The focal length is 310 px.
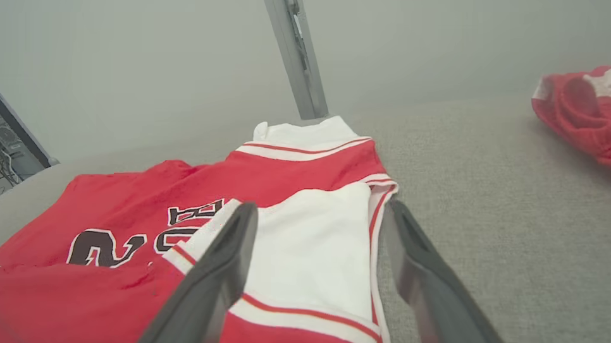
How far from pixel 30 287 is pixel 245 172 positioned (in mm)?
193

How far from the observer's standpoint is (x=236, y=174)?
315 millimetres

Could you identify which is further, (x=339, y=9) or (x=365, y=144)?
(x=339, y=9)

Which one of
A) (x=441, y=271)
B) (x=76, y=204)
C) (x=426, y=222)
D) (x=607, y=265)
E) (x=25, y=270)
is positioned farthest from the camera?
(x=76, y=204)

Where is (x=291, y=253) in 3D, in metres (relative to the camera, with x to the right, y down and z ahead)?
(-0.010, 0.056, 0.208)

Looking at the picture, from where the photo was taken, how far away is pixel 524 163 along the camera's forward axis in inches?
9.19

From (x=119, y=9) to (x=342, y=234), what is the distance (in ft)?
2.571

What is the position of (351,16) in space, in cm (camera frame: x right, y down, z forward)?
(8.8, -29.6, 59.9)

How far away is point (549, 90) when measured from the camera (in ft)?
0.850

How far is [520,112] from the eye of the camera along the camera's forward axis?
293 millimetres

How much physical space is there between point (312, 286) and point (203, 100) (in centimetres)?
69.6

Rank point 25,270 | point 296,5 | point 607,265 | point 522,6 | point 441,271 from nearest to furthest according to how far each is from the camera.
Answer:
1. point 441,271
2. point 607,265
3. point 25,270
4. point 522,6
5. point 296,5

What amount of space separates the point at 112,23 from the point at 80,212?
588mm

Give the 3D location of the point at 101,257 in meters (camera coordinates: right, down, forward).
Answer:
(-0.176, 0.074, 0.268)

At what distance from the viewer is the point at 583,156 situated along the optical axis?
0.222 metres

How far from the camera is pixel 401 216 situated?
0.100m

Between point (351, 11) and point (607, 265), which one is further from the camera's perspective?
point (351, 11)

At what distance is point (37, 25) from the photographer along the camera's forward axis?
2.599ft

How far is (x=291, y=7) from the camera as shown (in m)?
0.627

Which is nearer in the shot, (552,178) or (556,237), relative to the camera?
(556,237)

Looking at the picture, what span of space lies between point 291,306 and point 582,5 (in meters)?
0.645

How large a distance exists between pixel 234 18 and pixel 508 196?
0.627 metres

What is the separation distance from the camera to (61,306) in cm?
21.1
